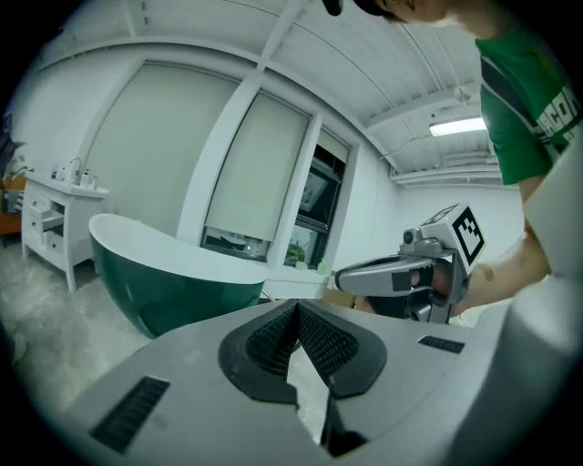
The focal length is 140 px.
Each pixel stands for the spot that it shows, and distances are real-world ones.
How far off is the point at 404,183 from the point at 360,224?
1.604 meters

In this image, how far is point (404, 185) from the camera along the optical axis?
2364 mm

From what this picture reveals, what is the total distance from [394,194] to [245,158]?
9.511 feet

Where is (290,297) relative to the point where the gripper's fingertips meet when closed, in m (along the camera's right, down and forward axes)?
(-0.053, 0.741, 1.528)

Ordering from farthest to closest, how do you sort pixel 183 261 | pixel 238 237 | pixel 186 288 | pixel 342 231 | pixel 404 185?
pixel 404 185 > pixel 342 231 > pixel 238 237 > pixel 183 261 > pixel 186 288

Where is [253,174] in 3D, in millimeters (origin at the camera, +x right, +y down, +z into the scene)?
(-453, -679, 1452)

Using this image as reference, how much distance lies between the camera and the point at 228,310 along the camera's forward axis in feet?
2.440

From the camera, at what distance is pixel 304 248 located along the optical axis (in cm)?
213.6

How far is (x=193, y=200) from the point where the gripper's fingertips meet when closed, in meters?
1.386

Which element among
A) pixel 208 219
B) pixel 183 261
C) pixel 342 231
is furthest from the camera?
pixel 342 231

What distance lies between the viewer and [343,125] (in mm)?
1662

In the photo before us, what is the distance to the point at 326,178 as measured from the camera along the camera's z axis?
2.033 metres

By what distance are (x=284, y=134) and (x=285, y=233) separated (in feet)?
4.182

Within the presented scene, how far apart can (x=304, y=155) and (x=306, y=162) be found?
105 millimetres

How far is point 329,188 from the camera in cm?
208.2

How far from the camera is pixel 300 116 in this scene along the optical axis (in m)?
1.581

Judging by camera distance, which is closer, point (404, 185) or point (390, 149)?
point (390, 149)

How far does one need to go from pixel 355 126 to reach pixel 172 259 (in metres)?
2.746

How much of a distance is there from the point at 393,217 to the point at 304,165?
2267mm

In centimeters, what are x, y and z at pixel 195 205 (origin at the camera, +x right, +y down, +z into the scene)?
(-90.2, -26.6, 109.3)

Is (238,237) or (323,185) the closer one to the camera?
(238,237)

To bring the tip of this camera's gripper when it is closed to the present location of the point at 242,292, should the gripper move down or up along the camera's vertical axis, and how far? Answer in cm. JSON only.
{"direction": "down", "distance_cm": 31.2}

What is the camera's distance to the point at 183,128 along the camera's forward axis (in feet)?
3.313

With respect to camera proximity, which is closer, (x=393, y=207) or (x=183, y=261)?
(x=183, y=261)

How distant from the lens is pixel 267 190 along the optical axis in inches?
60.99

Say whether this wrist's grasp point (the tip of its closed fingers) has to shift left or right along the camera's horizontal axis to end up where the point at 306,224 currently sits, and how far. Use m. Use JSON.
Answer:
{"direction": "right", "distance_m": 0.175}

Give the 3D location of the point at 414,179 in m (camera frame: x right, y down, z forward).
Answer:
(2.280, -1.028, 1.993)
